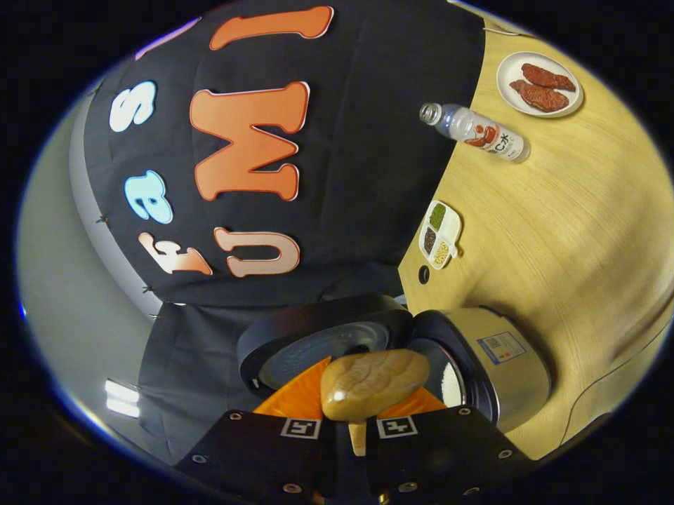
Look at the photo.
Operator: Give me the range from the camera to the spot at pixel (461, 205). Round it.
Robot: 45 cm.
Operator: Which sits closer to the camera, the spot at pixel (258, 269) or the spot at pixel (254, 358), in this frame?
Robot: The spot at pixel (254, 358).
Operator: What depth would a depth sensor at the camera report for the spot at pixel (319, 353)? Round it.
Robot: 26 cm.
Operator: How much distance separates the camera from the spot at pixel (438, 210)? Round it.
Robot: 52 cm.
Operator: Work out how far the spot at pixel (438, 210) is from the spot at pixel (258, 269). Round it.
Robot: 62 cm.
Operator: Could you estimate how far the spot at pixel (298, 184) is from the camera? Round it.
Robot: 55 cm.
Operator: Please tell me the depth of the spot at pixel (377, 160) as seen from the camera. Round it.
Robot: 51 cm.
